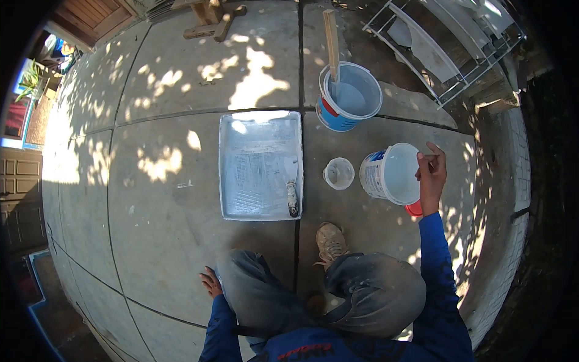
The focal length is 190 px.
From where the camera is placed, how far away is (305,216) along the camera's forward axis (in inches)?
26.61

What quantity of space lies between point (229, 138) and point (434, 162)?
641 millimetres

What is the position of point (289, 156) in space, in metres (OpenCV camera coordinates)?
(0.002, -0.082, 0.629)

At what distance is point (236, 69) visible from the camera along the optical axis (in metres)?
0.654

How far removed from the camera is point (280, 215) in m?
0.621

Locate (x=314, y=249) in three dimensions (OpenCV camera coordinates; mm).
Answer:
(92, 252, 665)

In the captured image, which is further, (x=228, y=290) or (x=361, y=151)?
(x=361, y=151)

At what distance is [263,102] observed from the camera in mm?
659

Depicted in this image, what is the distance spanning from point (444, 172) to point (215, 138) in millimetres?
721

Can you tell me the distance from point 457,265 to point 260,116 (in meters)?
1.274

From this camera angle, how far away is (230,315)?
0.424 m

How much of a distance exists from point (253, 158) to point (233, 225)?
0.251 meters

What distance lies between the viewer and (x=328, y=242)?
612 mm

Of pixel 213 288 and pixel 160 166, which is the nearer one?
pixel 213 288

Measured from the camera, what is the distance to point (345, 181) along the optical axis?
1.840ft

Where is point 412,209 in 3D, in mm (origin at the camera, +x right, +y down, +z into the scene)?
(507, 116, 650)

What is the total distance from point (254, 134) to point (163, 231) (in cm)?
55.0

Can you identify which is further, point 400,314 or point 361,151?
point 361,151

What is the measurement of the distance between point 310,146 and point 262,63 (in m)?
0.398

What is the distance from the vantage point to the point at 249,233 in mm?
649

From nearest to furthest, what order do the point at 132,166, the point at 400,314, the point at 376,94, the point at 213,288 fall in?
the point at 400,314 → the point at 376,94 → the point at 213,288 → the point at 132,166

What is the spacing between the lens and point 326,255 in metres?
0.601

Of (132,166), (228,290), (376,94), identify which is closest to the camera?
(228,290)
